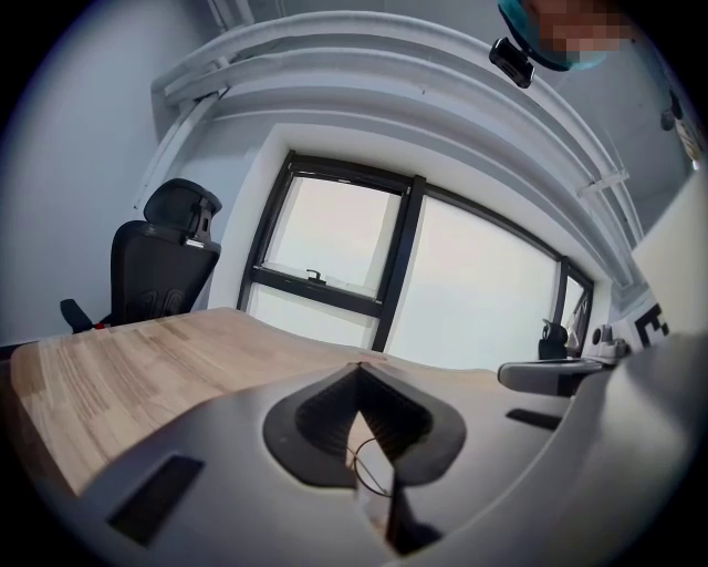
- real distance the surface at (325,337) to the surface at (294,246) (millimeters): 605
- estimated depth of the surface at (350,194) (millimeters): 1010
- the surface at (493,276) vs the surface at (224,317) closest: surface at (224,317)
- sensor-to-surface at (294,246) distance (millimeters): 1016
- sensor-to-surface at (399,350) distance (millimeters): 1007
